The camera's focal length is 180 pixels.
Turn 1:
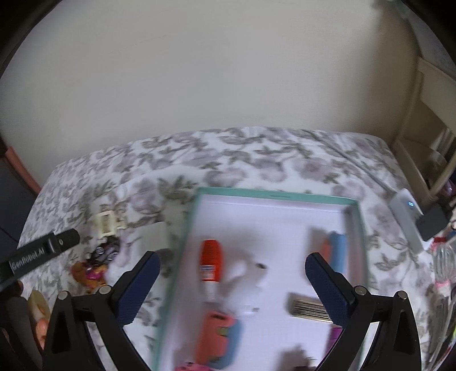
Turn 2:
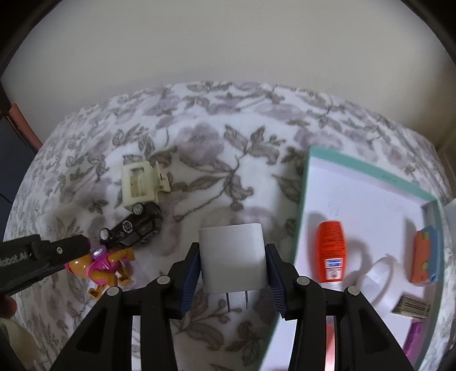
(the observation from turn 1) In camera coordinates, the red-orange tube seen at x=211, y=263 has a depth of 19.4cm.
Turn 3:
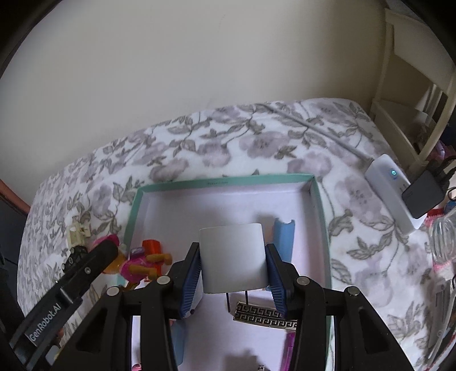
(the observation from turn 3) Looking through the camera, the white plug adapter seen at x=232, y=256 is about 10.2cm away.
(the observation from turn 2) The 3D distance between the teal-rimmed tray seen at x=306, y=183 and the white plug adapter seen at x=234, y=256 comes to 8.9cm.
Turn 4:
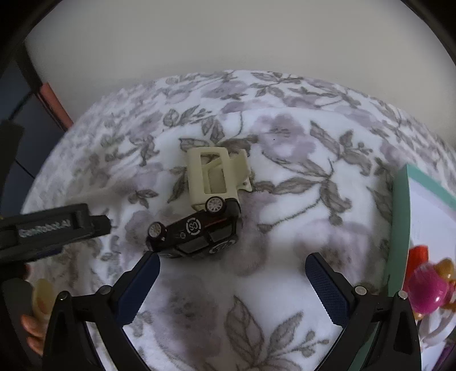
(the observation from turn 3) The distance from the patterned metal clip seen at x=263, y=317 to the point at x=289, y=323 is 2.5cm.
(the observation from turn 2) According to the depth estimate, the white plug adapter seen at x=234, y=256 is 10.1cm from the camera.
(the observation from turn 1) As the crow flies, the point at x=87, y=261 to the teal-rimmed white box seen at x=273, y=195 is 31.2cm.
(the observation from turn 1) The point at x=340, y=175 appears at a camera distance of 26.5cm.
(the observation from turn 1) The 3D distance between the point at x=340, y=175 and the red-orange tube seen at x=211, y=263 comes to 25.6cm.
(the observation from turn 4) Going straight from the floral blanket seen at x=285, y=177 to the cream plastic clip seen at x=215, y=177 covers 6.2cm.
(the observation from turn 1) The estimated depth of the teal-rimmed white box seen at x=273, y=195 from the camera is 23.3cm.
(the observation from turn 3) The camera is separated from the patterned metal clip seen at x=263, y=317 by 13.6cm.
